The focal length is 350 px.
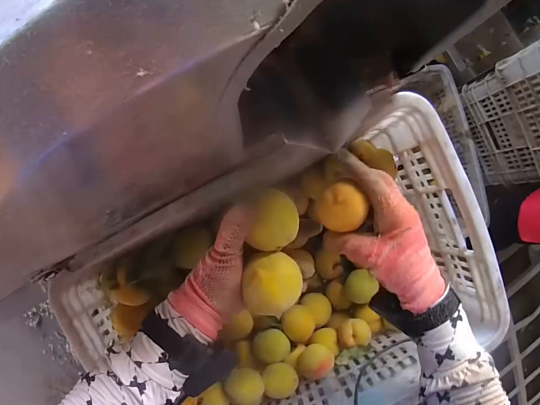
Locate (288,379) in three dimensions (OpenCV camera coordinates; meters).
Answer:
(0.031, 0.267, 0.482)

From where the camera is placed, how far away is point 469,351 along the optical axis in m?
0.29

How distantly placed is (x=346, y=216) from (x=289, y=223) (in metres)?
0.06

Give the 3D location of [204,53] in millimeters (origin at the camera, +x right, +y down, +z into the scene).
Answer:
(-21, -50, 108)

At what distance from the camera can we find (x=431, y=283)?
1.003 ft

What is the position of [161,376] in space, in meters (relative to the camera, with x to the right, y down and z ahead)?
(-0.101, 0.162, 0.286)

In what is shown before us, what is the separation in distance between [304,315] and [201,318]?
26.5 centimetres

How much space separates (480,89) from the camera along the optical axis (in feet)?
2.91

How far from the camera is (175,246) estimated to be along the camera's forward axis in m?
0.47

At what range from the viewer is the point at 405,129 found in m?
0.45

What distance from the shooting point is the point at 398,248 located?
0.31 meters

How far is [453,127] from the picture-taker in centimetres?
104.9

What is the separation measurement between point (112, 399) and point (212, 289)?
0.470ft

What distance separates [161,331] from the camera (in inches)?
11.90

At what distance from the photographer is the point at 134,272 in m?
0.41
